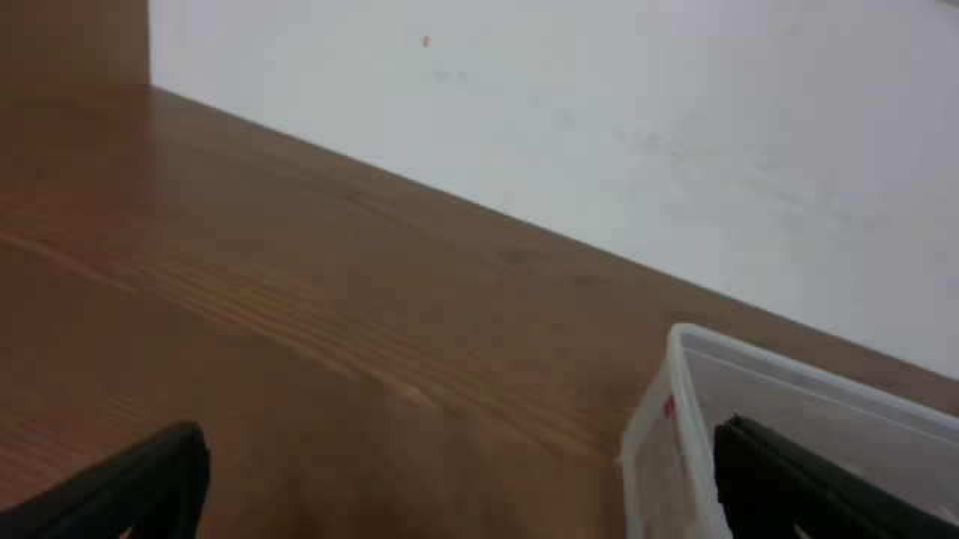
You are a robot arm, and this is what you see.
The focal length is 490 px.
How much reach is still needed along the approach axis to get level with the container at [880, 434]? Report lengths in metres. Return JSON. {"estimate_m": 0.175}
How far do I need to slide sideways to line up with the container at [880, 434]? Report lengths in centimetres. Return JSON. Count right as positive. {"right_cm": 27.1}
